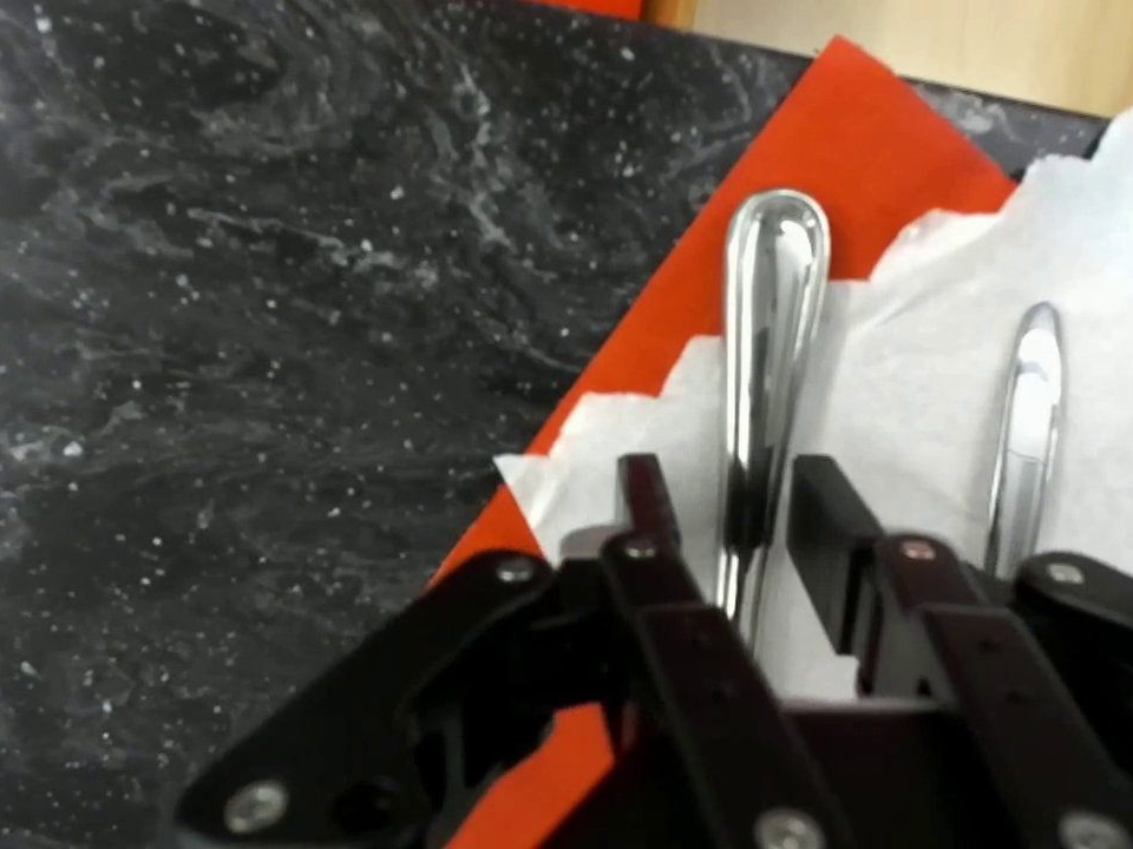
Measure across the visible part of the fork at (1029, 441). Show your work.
Actual size ≈ 1.3 cm
Edge pixels: (1001, 437), (1057, 446)
Size in the image = sqrt((1057 - 1001)^2 + (446 - 437)^2) = 57 px
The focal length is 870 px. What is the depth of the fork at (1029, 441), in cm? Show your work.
Depth = focal length * actual size / size in the image = 870 * 1.3 / 57 = 19.8 cm
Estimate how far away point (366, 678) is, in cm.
9.7
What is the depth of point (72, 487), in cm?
16.9
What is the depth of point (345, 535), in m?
0.17
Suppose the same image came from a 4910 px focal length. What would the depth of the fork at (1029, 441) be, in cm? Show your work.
Depth = focal length * actual size / size in the image = 4910 * 1.3 / 57 = 112.0 cm
